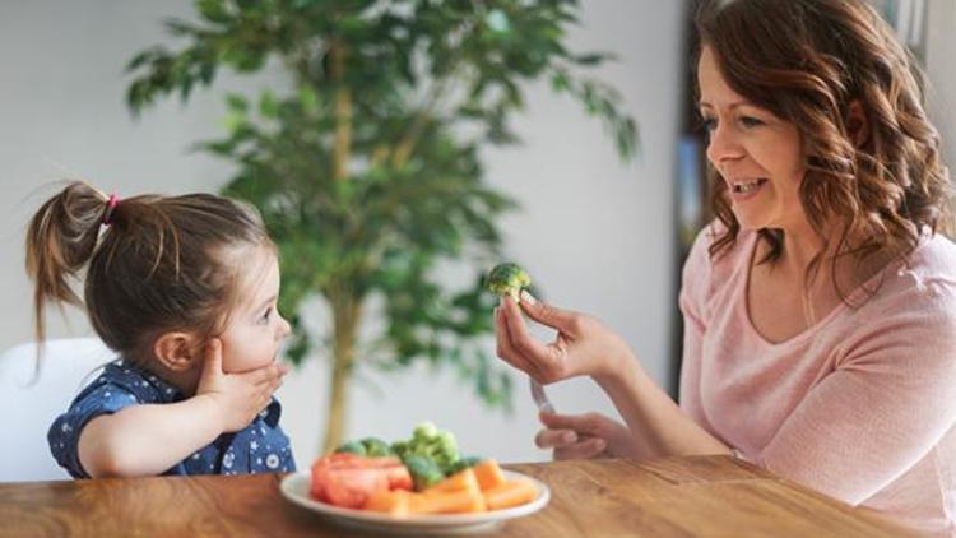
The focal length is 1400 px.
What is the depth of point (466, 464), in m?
1.29
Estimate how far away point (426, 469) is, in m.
1.25
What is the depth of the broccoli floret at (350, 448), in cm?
128.8
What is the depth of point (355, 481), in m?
1.24
